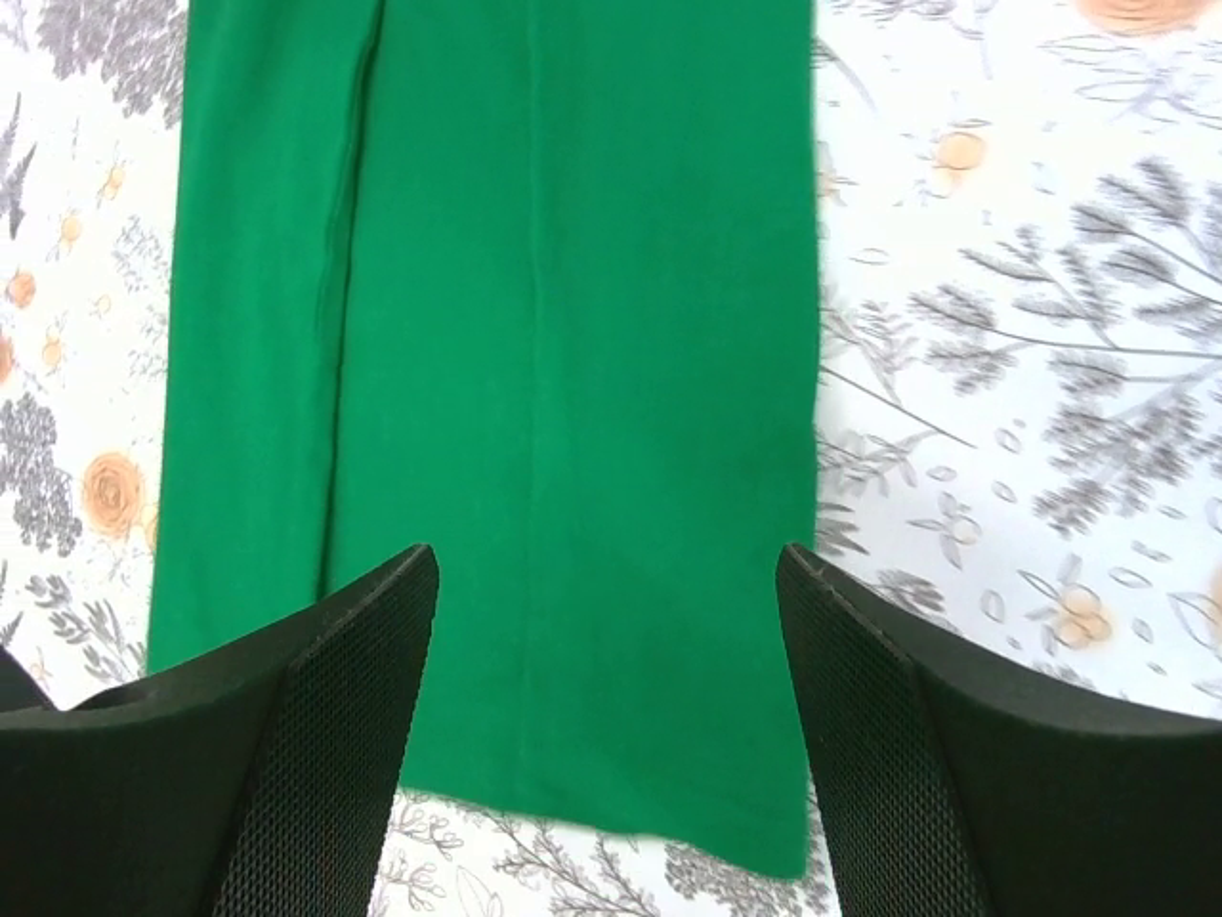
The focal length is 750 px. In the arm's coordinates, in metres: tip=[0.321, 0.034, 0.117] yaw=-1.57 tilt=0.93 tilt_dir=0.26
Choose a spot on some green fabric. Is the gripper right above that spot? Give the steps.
Green fabric: at (493, 304)
Spot straight below the gripper: (712, 529)
Gap right in the picture ≈ -0.080 m
Gap up in the picture ≈ 0.080 m
Picture right, in the arm's axes = (cos(yaw), sin(yaw)) = (cos(-1.57), sin(-1.57)) = (0.001, -1.000)
Picture up, in the arm's axes = (-sin(yaw), cos(yaw)) = (1.000, 0.001)
Move = gap right * picture right + gap up * picture up = -0.080 * (0.001, -1.000) + 0.080 * (1.000, 0.001) = (0.080, 0.080) m
Goal = tip + move = (0.321, 0.034) + (0.080, 0.080) = (0.401, 0.114) m
Length of the move = sqrt(0.080^2 + 0.080^2) = 0.113 m
Lined up (within 0.02 m)? 0.113 >= 0.02, so no
